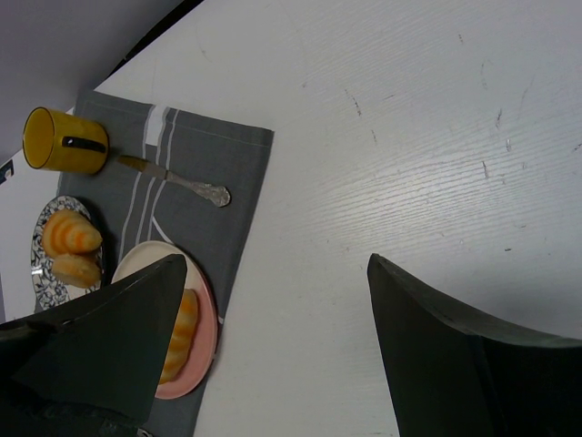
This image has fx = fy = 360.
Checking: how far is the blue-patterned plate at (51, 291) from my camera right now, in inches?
24.1 inches.

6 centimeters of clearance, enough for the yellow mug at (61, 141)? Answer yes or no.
No.

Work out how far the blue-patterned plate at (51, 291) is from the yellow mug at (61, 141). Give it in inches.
11.0 inches.

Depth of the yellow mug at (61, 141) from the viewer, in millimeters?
491 millimeters.

